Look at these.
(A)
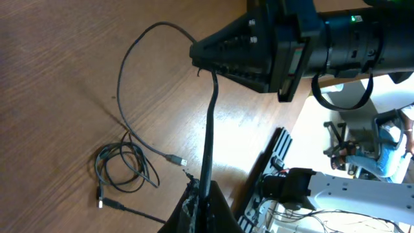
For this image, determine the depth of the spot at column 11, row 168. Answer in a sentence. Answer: Relative to the camera, the spot at column 11, row 168 sits at a depth of 30.7 centimetres.
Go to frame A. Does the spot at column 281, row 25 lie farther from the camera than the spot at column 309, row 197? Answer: No.
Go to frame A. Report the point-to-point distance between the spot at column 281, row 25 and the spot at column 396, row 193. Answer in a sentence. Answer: As the crow flies, the spot at column 281, row 25 to the spot at column 396, row 193 is 37.1 centimetres.
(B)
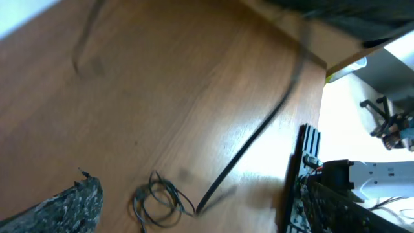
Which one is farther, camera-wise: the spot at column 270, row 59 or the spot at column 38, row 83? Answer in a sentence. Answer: Of the spot at column 270, row 59 and the spot at column 38, row 83, the one with the larger depth is the spot at column 270, row 59.
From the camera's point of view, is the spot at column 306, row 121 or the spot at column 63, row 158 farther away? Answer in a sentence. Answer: Depth comparison of the spot at column 63, row 158 and the spot at column 306, row 121: the farther is the spot at column 306, row 121.
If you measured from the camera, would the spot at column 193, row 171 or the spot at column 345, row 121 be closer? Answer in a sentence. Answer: In the comparison between the spot at column 193, row 171 and the spot at column 345, row 121, the closer to the camera is the spot at column 193, row 171.
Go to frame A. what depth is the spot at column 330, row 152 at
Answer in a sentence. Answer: The distance from the camera to the spot at column 330, row 152 is 258.3 centimetres.
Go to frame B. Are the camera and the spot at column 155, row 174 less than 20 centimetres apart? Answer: No.
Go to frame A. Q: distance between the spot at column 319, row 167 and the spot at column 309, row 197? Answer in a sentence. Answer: A straight line from the spot at column 319, row 167 to the spot at column 309, row 197 would be 228.5 centimetres long.
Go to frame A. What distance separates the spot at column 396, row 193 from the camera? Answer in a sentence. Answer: The image puts the spot at column 396, row 193 at a depth of 34.2 centimetres.
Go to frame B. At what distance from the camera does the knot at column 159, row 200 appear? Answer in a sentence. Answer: From the lens, the knot at column 159, row 200 is about 42.3 centimetres away.
